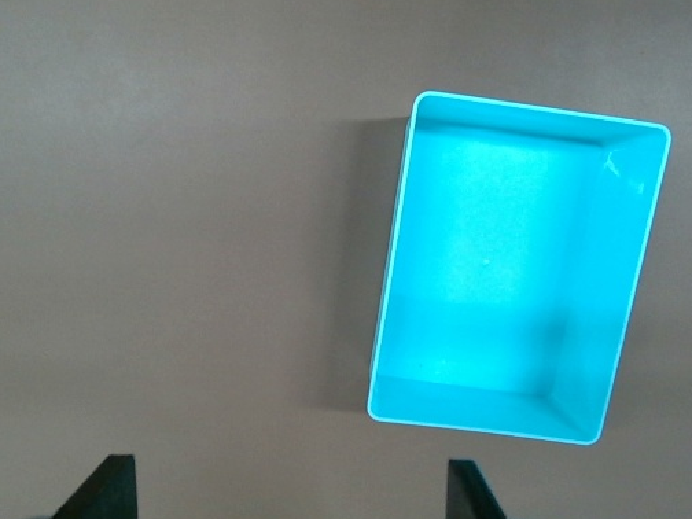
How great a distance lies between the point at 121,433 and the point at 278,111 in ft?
1.397

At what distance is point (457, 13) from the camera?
1.892 ft

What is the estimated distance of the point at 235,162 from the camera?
0.591 meters

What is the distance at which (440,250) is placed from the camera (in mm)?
615

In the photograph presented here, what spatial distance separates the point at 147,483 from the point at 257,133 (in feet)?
1.465

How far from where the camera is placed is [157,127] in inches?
22.93

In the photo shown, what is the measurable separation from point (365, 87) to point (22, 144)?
15.18 inches

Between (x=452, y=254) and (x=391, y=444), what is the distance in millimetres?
242

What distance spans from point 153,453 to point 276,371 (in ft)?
0.615

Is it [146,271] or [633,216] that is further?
[146,271]

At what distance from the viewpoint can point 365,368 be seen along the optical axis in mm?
630

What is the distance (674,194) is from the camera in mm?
611

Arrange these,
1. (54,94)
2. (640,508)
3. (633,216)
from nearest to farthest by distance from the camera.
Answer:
1. (633,216)
2. (54,94)
3. (640,508)

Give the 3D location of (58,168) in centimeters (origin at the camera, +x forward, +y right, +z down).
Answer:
(58.5, -32.2, -10.2)

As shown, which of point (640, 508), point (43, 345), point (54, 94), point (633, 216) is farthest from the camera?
point (640, 508)

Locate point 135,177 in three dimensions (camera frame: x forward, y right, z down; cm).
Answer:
(58.9, -23.6, -9.1)

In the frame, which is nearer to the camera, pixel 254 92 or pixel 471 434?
pixel 254 92

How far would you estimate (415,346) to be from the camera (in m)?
0.631

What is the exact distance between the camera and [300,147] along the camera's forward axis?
1.938ft

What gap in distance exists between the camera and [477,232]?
61.3 cm

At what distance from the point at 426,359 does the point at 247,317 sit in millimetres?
217

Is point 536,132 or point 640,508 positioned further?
point 640,508

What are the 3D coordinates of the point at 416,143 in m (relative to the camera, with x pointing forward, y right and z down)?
(0.597, 0.078, -0.129)
